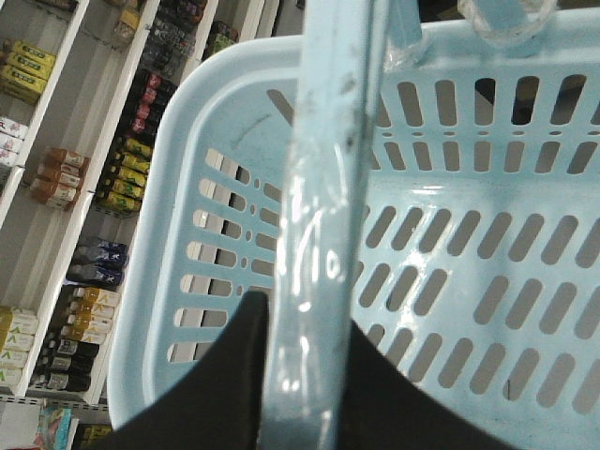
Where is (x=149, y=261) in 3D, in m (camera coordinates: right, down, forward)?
(-0.065, 0.026, 0.217)

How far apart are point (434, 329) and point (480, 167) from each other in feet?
0.346

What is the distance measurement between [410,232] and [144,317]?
7.13 inches

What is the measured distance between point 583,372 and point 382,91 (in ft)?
0.640

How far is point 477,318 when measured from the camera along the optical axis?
0.289 meters

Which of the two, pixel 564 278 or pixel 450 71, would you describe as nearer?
pixel 450 71

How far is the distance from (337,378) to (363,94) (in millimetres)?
54

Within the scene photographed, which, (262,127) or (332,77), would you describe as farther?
(262,127)

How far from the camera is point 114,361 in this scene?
209 millimetres

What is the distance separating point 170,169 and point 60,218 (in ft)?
7.795

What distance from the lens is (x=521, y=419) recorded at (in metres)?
0.267

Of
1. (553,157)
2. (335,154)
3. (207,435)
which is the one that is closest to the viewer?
(207,435)

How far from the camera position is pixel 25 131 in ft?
6.719

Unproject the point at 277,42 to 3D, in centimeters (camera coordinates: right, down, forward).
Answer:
(-0.6, -7.4, 21.4)

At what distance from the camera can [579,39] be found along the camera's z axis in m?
0.175

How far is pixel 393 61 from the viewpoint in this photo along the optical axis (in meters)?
0.200

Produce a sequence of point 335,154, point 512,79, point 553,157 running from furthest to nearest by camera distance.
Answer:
point 553,157 → point 512,79 → point 335,154

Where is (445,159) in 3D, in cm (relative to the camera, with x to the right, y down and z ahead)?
(9.4, -2.7, 28.2)

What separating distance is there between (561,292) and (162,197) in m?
0.232

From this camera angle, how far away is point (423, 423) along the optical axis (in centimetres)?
7.0

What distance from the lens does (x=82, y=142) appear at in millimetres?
2426

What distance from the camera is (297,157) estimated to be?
0.306 feet

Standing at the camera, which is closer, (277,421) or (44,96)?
(277,421)
